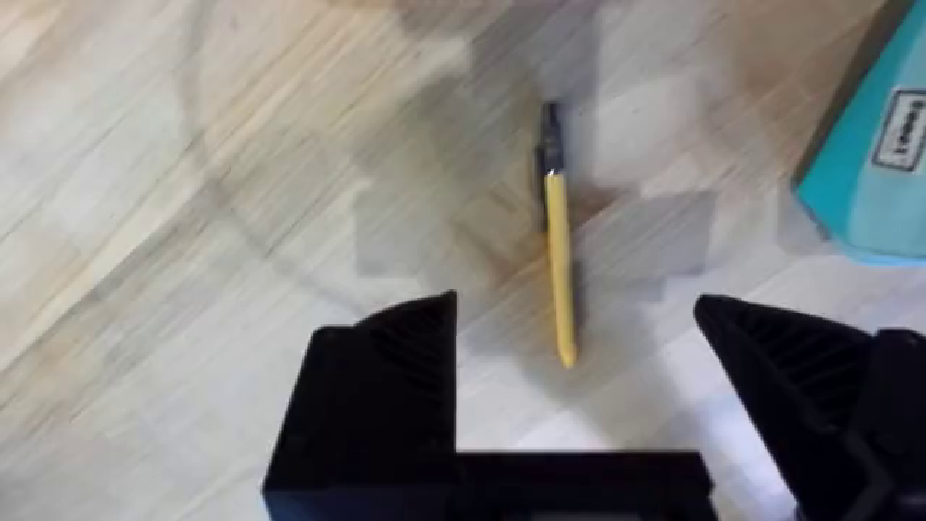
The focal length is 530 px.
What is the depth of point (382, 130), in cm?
25.6
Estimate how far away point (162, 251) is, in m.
0.276
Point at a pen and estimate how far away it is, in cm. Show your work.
Position in the image: (557, 261)
Edge pixels: (545, 103), (570, 367)
Size in the image = √((570 − 545)² + (367 − 103)²) = 265 px
Real size ≈ 14.5 cm
Depth = focal length × real size ÷ size in the image = 530 × 14.5 ÷ 265 = 29.0 cm
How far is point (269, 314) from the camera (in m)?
0.291
